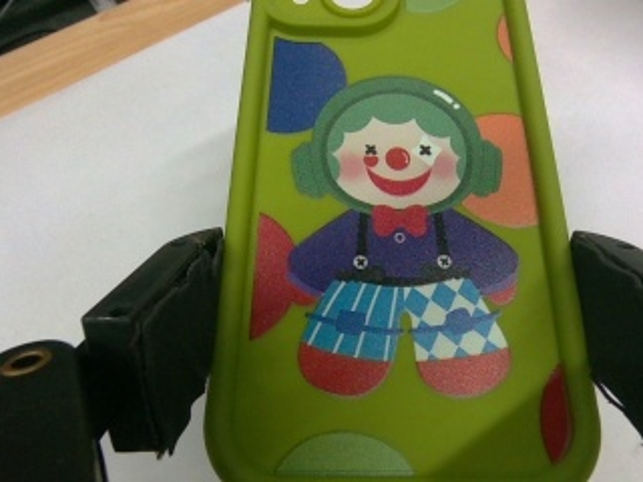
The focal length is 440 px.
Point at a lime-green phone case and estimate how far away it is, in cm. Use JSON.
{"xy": [398, 366], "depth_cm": 8.0}
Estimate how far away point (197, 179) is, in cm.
20.4
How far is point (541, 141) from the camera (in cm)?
9.4
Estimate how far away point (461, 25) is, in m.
0.107
